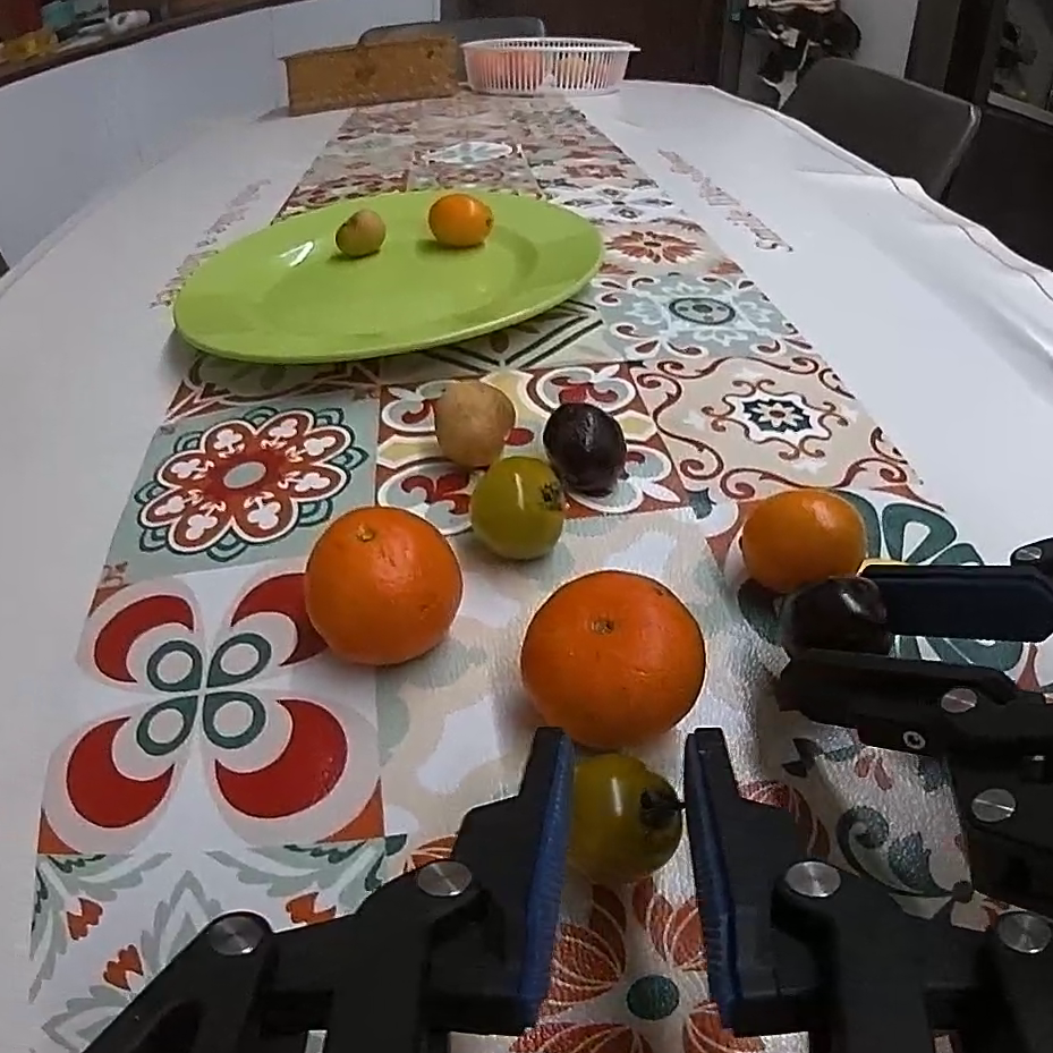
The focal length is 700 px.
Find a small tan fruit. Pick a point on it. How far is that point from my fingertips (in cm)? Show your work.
Where the fingertips would meet: pixel (625, 752), depth ≈ 13.1 cm
Small tan fruit: pixel (474, 416), depth ≈ 21.0 cm
Ahead = object depth - fingertip depth = 21.0 - 13.1 = 7.9 cm
Right of the fingertips ≈ -4.7 cm
Down from the fingertips ≈ -8.3 cm
Distance = √(ahead² + right² + down²) = √(7.9² + (-4.7)² + (-8.3)²) = 12.4 cm
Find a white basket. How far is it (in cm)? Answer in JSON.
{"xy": [511, 64], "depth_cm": 76.5}
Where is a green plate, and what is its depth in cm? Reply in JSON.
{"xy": [272, 299], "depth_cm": 30.3}
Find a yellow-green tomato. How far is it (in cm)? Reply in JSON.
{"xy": [625, 811], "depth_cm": 12.6}
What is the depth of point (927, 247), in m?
0.455
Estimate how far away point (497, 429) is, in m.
0.215
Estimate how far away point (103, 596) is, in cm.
17.7
